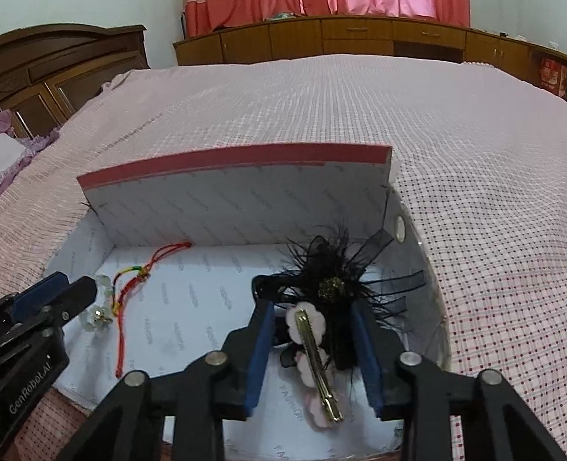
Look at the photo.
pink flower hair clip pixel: (x=315, y=357)
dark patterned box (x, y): Not in frame
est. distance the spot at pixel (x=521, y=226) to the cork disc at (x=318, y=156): Cork disc not visible
